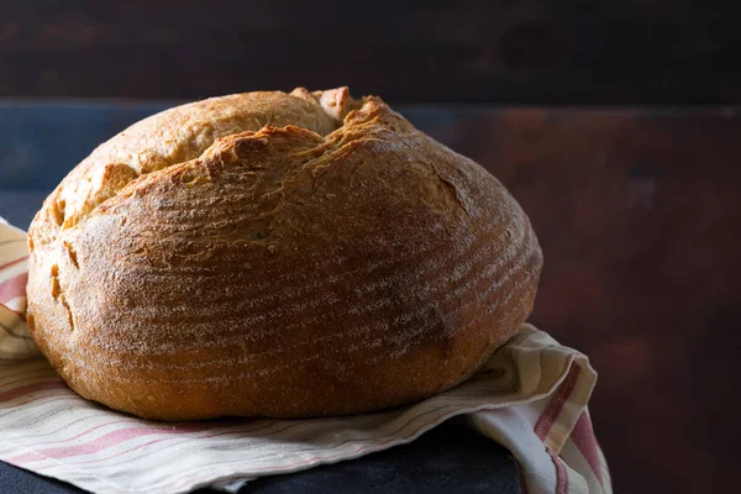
Operator: Depth to pixel column 422, row 318, please.
Robot: 61.9 centimetres
Operator: What distance is the round bread loaf seen at column 277, row 262 from the camera at?
Robot: 60.5 centimetres
Operator: Where along the depth axis is pixel column 269, row 387, counting from the camera?
Robot: 61.1 centimetres
Operator: How far is pixel column 284, row 256 from where the picture was taken?
Robot: 60.6 centimetres
Operator: What distance is pixel column 85, row 259 from the camera at?
Robot: 63.5 centimetres
